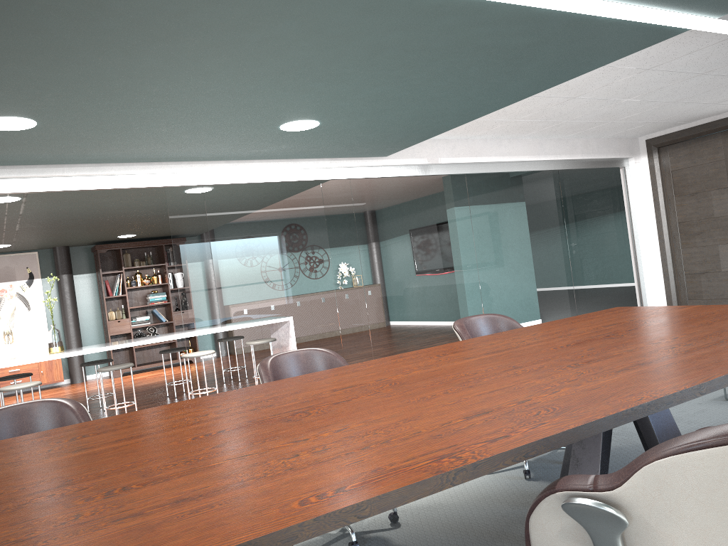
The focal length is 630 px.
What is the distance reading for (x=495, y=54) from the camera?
3030mm

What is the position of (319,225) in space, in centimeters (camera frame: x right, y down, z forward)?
(-37, -39, 518)

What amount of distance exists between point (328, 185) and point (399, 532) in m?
3.24

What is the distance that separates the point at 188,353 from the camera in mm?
4582

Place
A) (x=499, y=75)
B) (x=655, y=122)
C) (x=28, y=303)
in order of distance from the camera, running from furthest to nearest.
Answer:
(x=28, y=303) > (x=655, y=122) > (x=499, y=75)

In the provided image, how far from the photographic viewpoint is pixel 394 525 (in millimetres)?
2658

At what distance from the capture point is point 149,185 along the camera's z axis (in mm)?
4496

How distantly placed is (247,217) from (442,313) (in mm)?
2008

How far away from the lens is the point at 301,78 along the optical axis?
3.01 m

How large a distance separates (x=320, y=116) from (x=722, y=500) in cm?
316

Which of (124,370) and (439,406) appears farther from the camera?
(124,370)

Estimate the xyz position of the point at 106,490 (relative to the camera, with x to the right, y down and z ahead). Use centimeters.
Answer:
(-52, 44, 128)

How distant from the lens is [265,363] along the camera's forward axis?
108 inches

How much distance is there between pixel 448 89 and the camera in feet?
11.7

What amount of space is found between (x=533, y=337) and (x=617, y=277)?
4.80 metres

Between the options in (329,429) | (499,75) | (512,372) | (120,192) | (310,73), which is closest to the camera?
(329,429)

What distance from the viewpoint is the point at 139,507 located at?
1143mm

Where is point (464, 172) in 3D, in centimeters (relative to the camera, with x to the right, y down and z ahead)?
(95, -95, 597)

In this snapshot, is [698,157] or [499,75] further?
[698,157]

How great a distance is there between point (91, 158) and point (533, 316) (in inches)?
169

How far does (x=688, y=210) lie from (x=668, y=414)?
5329mm

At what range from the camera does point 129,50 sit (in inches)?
94.6
